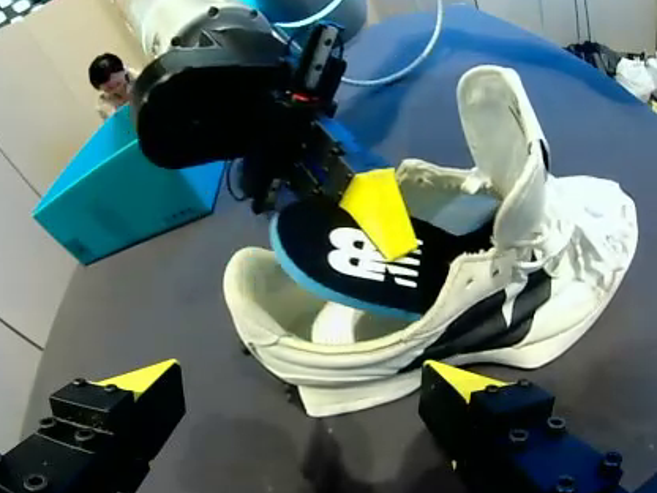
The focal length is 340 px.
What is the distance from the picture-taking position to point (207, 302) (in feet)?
1.05

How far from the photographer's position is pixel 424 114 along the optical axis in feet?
1.33

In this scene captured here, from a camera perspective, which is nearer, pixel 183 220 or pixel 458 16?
pixel 183 220

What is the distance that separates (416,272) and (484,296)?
0.119 feet

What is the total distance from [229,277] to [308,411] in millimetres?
115

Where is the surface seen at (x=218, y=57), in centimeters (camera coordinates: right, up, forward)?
(-5.6, 9.8, 14.7)

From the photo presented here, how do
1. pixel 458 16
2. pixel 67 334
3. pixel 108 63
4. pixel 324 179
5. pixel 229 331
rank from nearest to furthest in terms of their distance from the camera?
pixel 324 179 < pixel 229 331 < pixel 67 334 < pixel 458 16 < pixel 108 63

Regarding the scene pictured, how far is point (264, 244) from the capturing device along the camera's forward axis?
34.9 cm

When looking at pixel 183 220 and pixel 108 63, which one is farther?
pixel 108 63

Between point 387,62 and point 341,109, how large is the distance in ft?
0.60

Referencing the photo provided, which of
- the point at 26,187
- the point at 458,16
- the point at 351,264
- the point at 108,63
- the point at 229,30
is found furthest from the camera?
the point at 26,187

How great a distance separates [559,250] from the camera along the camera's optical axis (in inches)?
5.36

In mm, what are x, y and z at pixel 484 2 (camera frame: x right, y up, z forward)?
(1007, 1499, 1501)

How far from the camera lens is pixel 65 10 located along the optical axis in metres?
1.39

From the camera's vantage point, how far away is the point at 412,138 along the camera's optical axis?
1.248 feet

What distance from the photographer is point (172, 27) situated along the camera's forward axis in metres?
0.19

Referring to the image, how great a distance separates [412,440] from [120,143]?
78.5cm

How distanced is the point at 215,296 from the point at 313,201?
0.697 ft

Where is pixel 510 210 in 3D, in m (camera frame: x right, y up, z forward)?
(0.066, 0.012, 0.108)

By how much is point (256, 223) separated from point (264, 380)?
0.19 meters

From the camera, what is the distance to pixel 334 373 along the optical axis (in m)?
0.17

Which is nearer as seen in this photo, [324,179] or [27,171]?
[324,179]

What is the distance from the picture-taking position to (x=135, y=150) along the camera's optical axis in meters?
0.34
